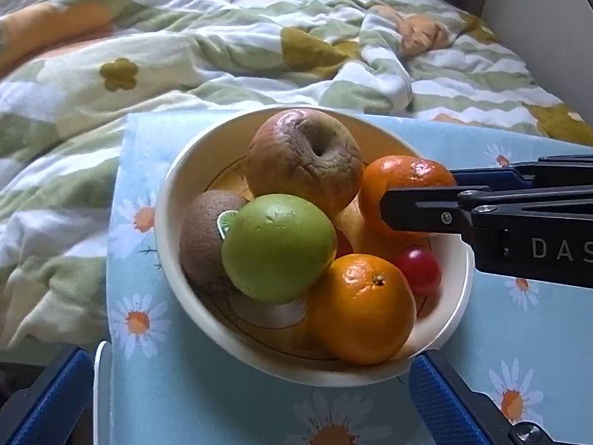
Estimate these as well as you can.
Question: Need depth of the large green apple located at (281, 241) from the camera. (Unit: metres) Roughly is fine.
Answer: I'd say 0.16 metres.

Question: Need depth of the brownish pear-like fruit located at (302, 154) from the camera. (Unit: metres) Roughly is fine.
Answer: I'd say 0.20 metres.

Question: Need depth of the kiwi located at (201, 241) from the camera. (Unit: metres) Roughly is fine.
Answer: I'd say 0.20 metres.

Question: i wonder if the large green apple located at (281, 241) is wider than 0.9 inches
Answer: Yep

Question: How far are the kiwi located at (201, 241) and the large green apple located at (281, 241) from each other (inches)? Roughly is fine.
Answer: It comes to 2 inches.

